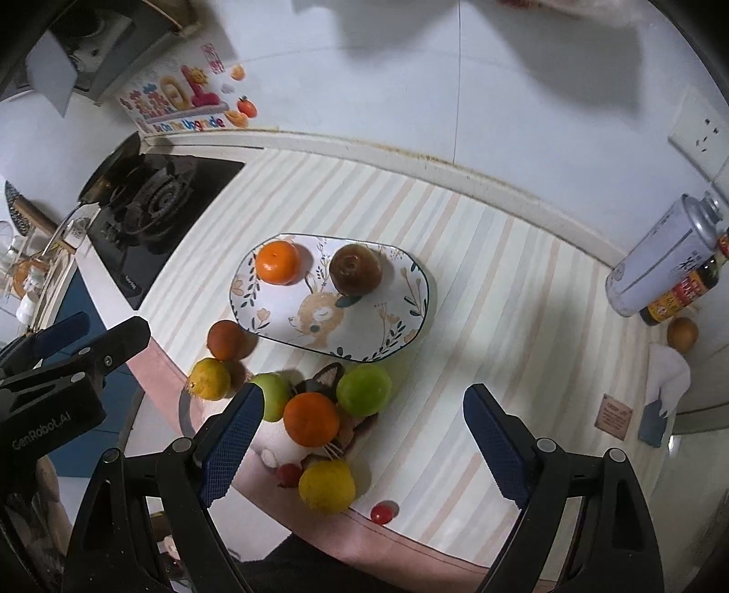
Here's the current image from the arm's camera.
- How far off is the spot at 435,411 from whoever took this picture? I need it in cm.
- 30.7 cm
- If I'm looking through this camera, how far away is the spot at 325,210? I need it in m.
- 0.438 m
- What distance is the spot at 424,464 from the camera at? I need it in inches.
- 11.2 in
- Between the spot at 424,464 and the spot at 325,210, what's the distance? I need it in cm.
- 39.6 cm
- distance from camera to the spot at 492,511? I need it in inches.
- 9.7 in
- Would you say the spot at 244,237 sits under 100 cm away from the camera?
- Yes
